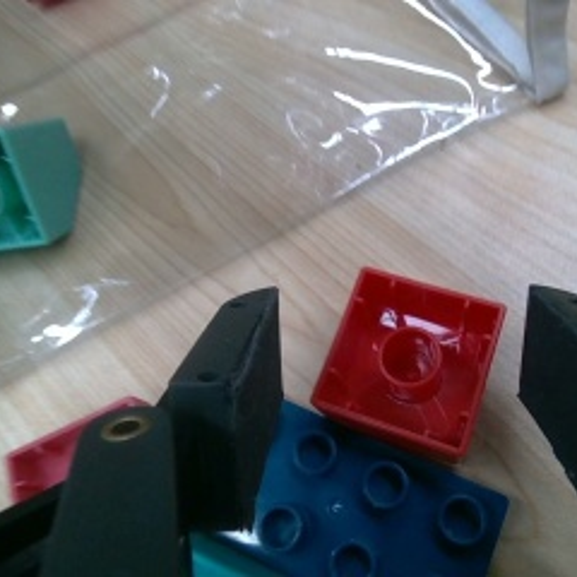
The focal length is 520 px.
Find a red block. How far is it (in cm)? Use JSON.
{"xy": [405, 373], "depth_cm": 11.0}
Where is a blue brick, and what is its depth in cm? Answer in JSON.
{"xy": [369, 510], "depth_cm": 10.6}
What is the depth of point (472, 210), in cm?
14.1
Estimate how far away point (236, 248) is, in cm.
14.6
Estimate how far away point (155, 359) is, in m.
0.136
